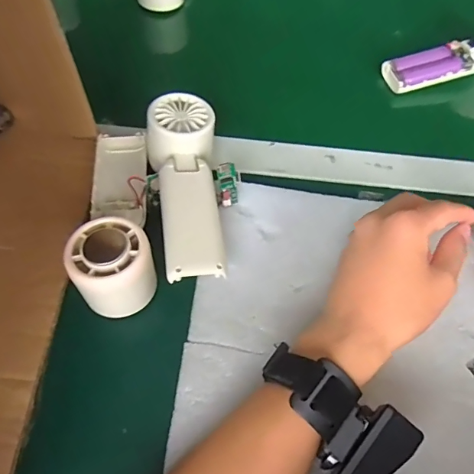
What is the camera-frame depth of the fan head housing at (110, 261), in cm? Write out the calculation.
Opposite edges: (110, 216), (110, 318)
Physical size parallel to the image plane: about 7.3 cm
Apparent size = 318 - 216 = 102 px
Focal length: about 430 px
Distance = focal length * physical size / apparent size = 430 * 7.3 / 102 = 30.8 cm
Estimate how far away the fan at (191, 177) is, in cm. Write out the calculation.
Opposite edges: (177, 92), (190, 277)
Physical size parallel to the image plane: about 14.8 cm
Apparent size = sqrt((190 - 177)^2 + (277 - 92)^2) = 185 px
Distance = focal length * physical size / apparent size = 430 * 14.8 / 185 = 34.4 cm
